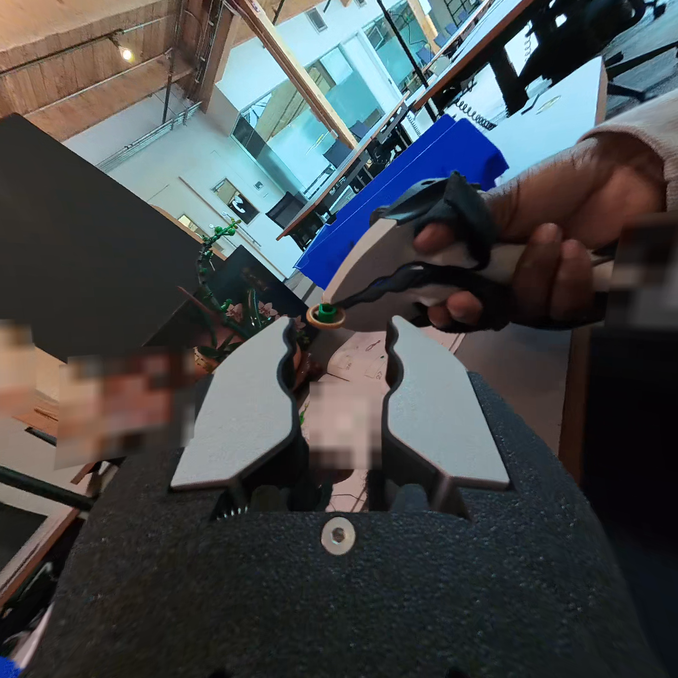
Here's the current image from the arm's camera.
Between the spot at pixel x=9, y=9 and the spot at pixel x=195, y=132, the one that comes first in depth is the spot at pixel x=9, y=9.
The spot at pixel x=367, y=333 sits 1.2 ft from the camera.
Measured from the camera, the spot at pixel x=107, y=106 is 12.0 ft away.
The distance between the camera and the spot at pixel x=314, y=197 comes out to 9.5 ft.
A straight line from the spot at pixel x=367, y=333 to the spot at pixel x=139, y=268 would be 1.3 ft long.
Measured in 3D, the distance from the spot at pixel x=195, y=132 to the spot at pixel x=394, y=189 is 20.0 ft.
